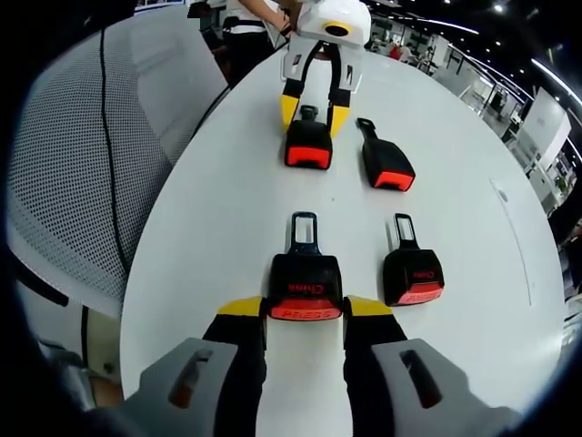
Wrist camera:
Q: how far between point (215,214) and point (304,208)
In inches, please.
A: 3.5 inches
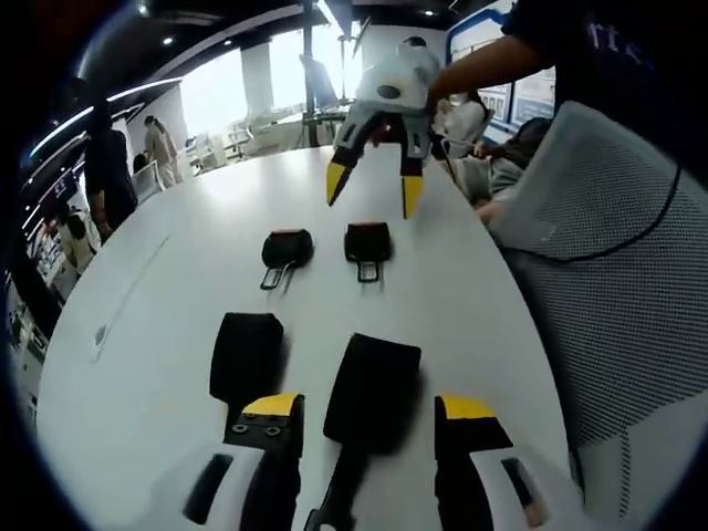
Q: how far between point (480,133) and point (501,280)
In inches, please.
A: 56.6 inches
